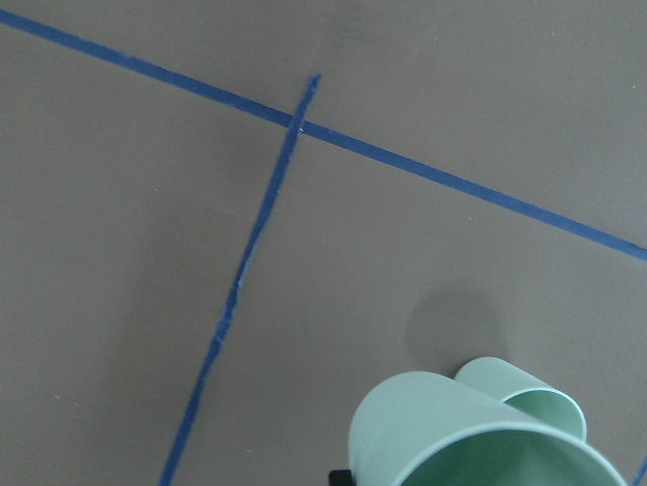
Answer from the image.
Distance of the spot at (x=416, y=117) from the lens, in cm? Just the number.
35.9
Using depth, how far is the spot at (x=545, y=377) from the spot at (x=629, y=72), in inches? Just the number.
10.0
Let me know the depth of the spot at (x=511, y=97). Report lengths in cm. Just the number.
36.2
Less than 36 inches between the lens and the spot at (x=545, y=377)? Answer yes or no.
yes
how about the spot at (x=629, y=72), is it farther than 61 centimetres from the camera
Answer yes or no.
no
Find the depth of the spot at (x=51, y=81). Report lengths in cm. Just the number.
33.6
